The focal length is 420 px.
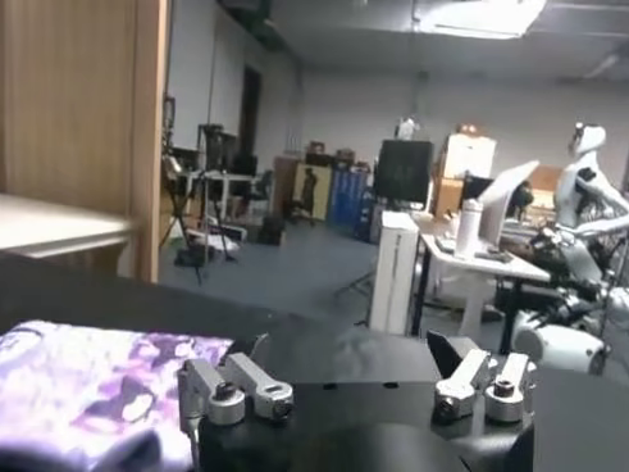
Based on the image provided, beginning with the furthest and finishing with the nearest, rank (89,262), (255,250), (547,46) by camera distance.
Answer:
(547,46)
(255,250)
(89,262)

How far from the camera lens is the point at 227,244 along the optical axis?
15.565ft

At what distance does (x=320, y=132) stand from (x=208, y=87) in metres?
1.882

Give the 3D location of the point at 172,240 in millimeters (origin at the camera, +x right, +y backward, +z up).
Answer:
(-1502, -4520, -49)

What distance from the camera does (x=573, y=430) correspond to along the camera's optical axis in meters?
0.446

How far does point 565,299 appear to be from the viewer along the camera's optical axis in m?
1.974

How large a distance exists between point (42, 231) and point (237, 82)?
252.54 inches

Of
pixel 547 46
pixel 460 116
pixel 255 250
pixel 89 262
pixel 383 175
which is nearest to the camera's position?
pixel 89 262

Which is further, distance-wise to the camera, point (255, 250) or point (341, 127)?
point (341, 127)

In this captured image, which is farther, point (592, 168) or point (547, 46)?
point (547, 46)

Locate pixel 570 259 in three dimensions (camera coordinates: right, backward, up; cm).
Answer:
(162.1, -259.1, -15.0)

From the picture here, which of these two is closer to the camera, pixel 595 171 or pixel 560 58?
pixel 595 171

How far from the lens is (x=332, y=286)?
3.873m

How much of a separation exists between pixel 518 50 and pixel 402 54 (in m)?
1.709

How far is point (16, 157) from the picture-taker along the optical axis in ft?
5.590

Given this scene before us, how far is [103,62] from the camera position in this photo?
1.621 m

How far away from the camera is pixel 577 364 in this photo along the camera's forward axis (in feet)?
8.016

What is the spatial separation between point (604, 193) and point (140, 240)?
2447 mm

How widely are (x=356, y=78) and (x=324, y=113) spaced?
75.2 centimetres

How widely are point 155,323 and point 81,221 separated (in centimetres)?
84.2

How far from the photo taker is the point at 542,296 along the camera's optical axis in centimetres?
287.8

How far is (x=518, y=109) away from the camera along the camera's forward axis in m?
6.662

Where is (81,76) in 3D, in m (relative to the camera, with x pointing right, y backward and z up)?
(-0.886, -1.637, 0.606)
